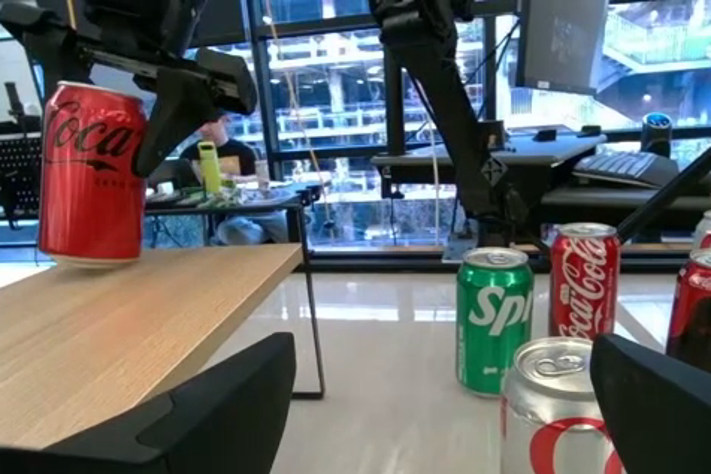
Prompt: If you use the green can @ 493,290 as a reference, is the red can @ 96,126 on the left or the right in the photo?
Response: Left.

Prompt: If the robot picked up the red can @ 96,126 and carried it to the red-sided can @ 586,256, would that object end up farther from the camera or closer to it than where it started?
Response: Farther.

Prompt: Are the jaws located left of the red-sided can @ 586,256 in this frame? Return a boolean.
Response: True

